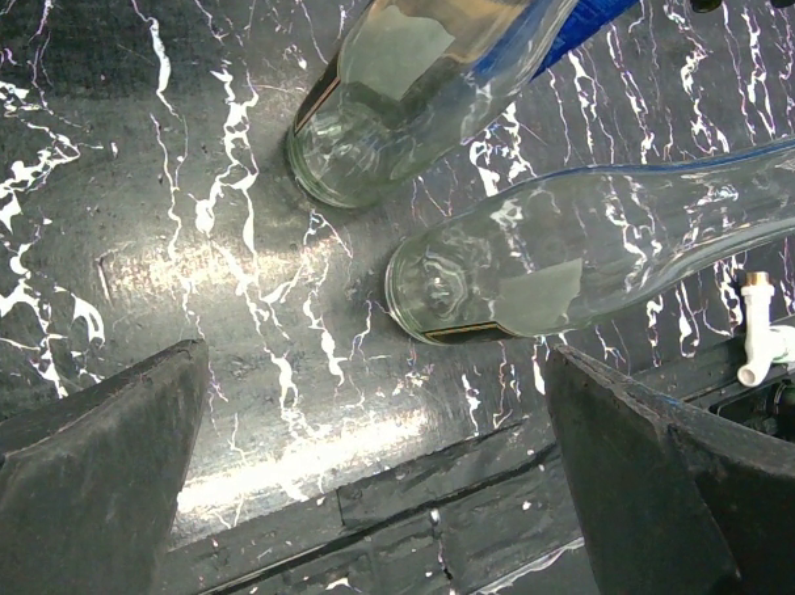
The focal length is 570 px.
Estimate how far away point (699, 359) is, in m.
0.53
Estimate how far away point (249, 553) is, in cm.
33.6
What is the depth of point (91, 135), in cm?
32.7
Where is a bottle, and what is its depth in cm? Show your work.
Pixel: (437, 58)
Edge pixels: (363, 13), (500, 110)
Size in the image = √((500 − 363)² + (110 − 13)²) = 168 px
Actual size ≈ 7.7 cm
Distance = focal length × actual size / size in the image = 570 × 7.7 / 168 = 26.1 cm
